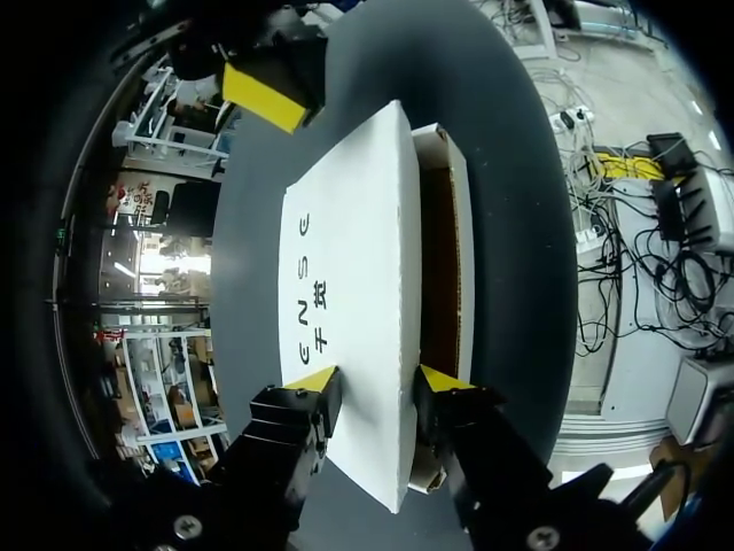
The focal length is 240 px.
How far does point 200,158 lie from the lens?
6.606ft

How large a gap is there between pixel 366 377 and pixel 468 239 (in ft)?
0.29

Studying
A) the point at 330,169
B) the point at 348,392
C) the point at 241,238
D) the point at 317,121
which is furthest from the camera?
the point at 241,238

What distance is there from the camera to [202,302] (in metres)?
2.12

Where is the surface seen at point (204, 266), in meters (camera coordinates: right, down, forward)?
(-2.702, -0.267, 3.074)

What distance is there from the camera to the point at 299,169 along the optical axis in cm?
26.3

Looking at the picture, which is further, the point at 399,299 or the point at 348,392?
the point at 348,392

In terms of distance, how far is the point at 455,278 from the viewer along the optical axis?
11.6 centimetres

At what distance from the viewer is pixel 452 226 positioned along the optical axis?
11.7 cm

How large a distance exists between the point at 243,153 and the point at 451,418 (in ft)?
2.01

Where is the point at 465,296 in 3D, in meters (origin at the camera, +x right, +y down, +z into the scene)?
(0.045, 0.007, 0.118)

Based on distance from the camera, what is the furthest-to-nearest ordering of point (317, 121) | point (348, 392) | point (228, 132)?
point (228, 132) → point (317, 121) → point (348, 392)

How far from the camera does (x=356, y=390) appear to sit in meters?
0.11

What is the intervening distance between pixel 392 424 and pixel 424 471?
1.99 inches

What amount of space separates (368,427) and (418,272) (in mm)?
80

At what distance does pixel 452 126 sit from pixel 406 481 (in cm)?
22.6

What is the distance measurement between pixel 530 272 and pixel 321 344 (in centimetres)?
12.6

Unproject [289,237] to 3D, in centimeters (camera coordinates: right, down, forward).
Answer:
(-6.9, -3.7, 17.8)

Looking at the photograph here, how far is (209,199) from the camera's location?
1.48 m

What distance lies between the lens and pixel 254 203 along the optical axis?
0.35 meters

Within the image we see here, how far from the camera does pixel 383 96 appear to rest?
182mm

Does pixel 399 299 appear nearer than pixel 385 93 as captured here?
Yes
